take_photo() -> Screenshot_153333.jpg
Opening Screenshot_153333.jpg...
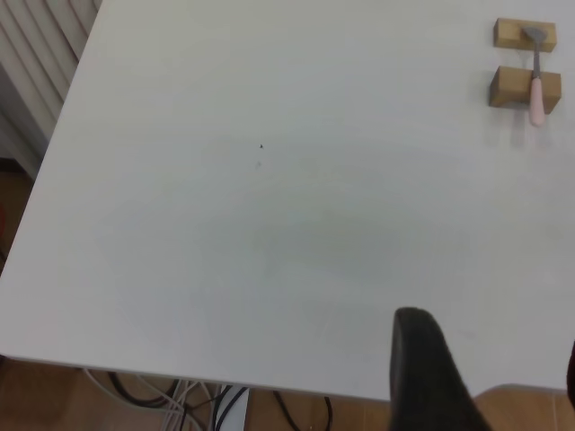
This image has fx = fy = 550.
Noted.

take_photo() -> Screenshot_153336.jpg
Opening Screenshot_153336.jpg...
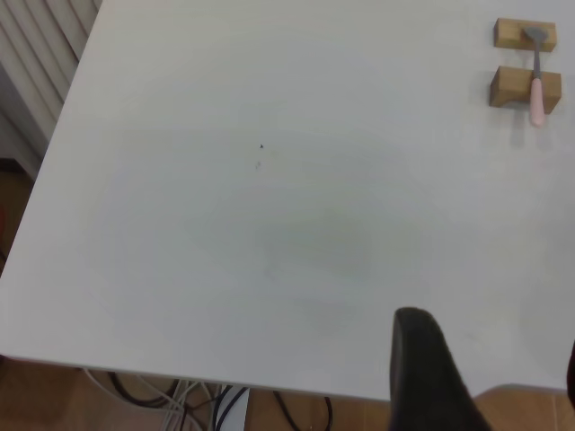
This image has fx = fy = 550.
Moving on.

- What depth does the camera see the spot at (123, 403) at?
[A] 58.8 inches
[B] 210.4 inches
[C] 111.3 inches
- [A]
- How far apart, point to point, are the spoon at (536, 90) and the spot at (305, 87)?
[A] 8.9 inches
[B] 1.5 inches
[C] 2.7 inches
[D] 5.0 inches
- [A]
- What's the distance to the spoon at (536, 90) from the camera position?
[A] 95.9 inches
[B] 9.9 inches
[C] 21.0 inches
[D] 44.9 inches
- [C]
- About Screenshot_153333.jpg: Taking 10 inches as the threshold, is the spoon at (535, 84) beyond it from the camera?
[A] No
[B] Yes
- [B]
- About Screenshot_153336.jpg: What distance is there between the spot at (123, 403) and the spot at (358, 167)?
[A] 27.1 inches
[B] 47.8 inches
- [B]
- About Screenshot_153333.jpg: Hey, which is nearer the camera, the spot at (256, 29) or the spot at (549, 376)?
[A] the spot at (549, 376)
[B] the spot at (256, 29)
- [A]
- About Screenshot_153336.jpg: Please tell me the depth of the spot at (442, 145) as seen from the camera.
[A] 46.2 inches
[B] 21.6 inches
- [B]
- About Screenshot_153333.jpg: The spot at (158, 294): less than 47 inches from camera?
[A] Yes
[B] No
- [A]
